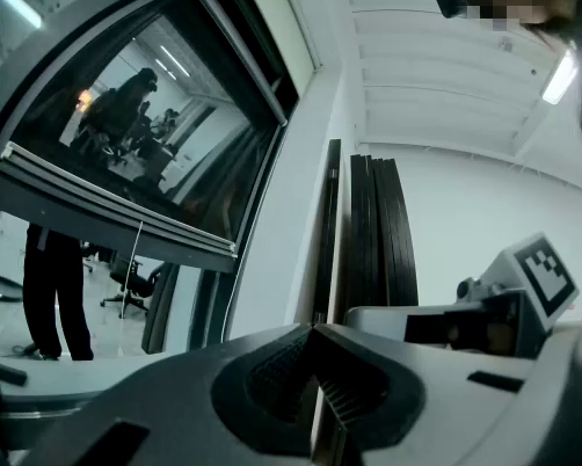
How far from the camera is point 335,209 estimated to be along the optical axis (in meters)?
0.778

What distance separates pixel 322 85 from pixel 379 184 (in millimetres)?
888

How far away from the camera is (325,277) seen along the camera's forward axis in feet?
2.300

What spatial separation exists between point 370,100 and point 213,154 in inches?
74.42

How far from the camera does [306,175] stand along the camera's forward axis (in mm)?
822

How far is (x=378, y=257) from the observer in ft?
2.469

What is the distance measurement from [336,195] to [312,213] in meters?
0.153

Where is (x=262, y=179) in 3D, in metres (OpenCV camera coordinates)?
(-0.148, -0.277, 0.879)

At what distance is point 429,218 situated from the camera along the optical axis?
1.543 meters

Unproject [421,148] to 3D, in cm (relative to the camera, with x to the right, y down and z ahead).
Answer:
(167.3, -112.1, 179.0)

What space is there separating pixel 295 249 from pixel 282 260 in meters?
0.070

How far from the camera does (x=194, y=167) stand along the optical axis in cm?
59.0

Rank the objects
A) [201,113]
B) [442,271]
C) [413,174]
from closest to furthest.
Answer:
1. [201,113]
2. [442,271]
3. [413,174]

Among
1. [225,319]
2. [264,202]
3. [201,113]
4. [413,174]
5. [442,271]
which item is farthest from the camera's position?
[413,174]

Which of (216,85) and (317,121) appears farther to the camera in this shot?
(317,121)

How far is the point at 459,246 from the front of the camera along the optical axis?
1333 millimetres

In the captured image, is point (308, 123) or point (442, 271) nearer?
point (308, 123)

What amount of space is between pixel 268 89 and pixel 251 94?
0.305 ft

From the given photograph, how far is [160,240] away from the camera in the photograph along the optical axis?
0.481m

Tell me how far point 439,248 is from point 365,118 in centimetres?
173.5

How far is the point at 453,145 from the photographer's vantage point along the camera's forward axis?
150.9 centimetres

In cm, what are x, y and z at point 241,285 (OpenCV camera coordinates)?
(-22.7, 23.9, 77.0)

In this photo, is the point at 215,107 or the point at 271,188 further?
the point at 271,188
